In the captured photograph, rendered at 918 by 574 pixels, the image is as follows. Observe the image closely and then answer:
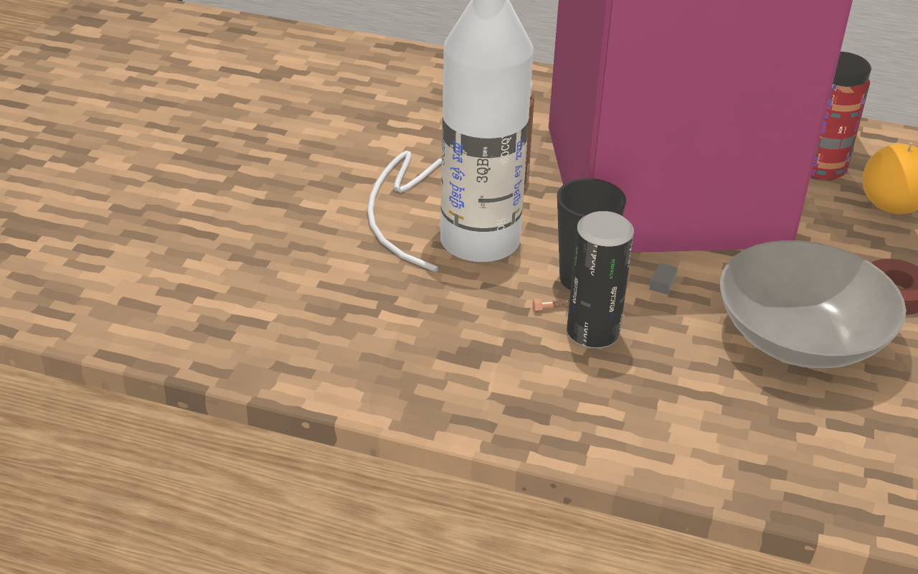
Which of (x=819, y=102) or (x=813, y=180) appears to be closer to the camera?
(x=819, y=102)

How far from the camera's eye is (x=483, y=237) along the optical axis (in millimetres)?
1325

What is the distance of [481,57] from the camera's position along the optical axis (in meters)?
1.198

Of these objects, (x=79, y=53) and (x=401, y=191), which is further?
(x=79, y=53)

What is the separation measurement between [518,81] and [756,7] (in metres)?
0.235

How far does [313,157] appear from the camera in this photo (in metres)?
1.495

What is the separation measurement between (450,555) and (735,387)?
1.086m

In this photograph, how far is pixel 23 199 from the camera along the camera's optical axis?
141.4 cm

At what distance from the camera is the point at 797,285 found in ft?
4.270

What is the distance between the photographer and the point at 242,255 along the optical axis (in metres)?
1.345

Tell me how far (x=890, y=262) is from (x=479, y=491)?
1129 millimetres

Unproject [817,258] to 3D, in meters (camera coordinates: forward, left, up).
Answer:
(1.299, -0.370, 0.029)

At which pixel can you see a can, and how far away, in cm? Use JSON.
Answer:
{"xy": [599, 278], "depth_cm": 118.1}

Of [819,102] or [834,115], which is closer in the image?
[819,102]

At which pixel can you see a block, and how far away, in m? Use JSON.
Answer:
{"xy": [663, 278], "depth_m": 1.309}

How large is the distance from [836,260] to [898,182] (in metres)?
0.160

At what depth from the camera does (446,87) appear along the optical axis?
124.3 cm

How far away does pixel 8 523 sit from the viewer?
2.216 m

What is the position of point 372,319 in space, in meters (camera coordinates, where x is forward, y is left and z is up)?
(1.267, 0.087, -0.033)
